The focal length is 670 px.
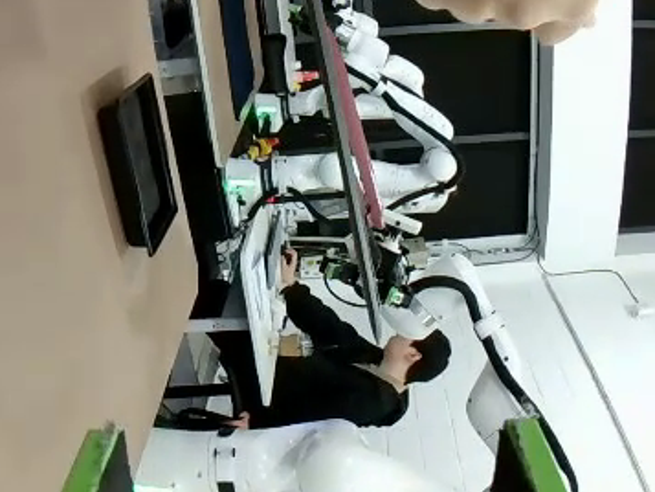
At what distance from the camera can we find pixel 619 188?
4865mm

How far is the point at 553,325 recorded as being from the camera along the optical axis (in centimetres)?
459.5

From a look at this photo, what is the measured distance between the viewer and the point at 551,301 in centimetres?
485.3

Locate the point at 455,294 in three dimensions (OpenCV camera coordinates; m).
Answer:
(0.224, 0.084, 1.142)

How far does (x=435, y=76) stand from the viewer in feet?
15.946

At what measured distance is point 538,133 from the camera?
16.069 ft

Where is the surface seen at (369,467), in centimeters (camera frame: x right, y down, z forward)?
(6.3, 32.8, 95.1)

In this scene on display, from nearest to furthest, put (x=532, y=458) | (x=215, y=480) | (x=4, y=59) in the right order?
(x=532, y=458) < (x=4, y=59) < (x=215, y=480)

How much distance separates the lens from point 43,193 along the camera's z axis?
1.759 feet

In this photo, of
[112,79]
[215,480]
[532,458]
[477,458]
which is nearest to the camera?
[532,458]

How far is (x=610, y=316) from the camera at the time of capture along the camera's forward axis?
457.0cm

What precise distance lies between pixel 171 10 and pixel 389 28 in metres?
2.858

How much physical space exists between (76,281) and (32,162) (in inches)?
5.07

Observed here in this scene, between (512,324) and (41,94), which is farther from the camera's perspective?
(512,324)

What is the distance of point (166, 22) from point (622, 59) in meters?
3.563

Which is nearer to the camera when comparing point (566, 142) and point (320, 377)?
point (320, 377)

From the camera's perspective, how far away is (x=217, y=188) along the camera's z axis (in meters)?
1.912

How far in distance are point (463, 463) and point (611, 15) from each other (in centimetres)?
319.8

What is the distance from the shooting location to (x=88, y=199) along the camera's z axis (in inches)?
25.16

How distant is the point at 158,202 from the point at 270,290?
169.8 centimetres

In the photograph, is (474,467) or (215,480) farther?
(474,467)

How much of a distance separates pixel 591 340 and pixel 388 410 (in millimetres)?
2365

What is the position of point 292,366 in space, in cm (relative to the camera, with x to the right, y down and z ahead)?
(-13.7, 47.5, 260.0)
